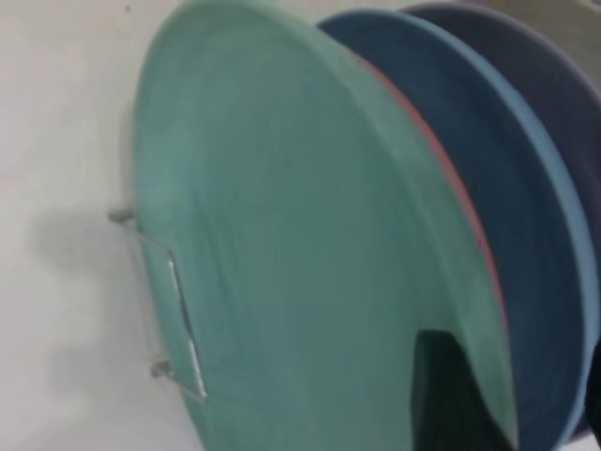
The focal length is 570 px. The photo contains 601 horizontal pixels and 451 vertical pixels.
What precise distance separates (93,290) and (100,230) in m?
0.03

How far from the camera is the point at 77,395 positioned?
0.987ft

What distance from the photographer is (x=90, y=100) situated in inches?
11.89

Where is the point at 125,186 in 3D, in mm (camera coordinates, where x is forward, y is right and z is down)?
(310, -92, -24)

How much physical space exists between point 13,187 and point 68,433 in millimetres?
129

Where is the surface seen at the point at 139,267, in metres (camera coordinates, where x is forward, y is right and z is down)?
(0.314, -0.085, 0.020)

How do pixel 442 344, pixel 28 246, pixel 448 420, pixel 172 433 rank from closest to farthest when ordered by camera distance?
pixel 448 420
pixel 442 344
pixel 28 246
pixel 172 433

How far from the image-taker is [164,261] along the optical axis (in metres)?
0.31

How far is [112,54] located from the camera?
30.6cm

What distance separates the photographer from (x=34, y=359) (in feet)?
0.96

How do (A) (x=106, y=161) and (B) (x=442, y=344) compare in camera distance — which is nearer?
(B) (x=442, y=344)

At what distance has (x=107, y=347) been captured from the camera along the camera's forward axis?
307 millimetres

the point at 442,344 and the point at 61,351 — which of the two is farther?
the point at 61,351

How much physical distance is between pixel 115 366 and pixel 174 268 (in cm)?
6.2

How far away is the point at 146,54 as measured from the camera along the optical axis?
306 millimetres

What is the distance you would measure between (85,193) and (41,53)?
0.07 meters

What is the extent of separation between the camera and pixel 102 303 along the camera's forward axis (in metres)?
0.31
